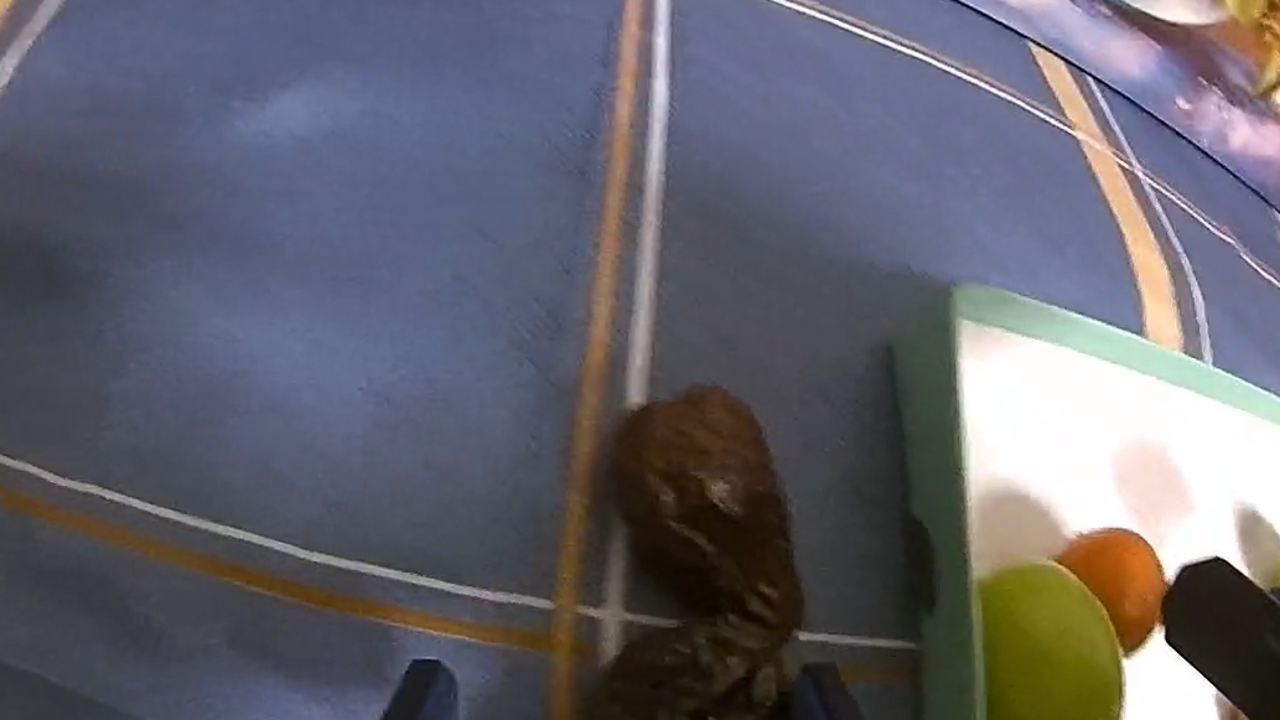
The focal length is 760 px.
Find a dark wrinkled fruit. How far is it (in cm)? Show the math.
Pixel: (700, 495)
Edges: (633, 546), (783, 497)
Apparent size = √((783 - 633)² + (546 - 497)²) = 158 px
True size ≈ 3.0 cm
Depth = focal length × true size / apparent size = 760 × 3.0 / 158 = 14.4 cm
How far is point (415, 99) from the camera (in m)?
0.181
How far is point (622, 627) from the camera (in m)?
0.153
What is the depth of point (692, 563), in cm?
14.1
